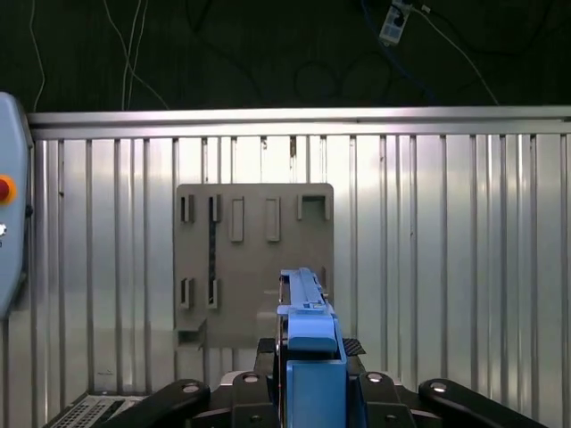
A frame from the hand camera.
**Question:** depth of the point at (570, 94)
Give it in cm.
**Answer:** I'd estimate 127.7 centimetres.

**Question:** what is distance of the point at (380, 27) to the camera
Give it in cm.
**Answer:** About 129.0 centimetres from the camera.

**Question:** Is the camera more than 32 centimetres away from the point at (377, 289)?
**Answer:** yes

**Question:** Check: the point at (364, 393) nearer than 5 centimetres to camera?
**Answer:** no

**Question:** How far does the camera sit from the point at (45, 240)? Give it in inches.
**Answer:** Roughly 19.0 inches from the viewpoint.

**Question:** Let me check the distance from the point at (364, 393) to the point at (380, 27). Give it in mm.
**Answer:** approx 1446 millimetres

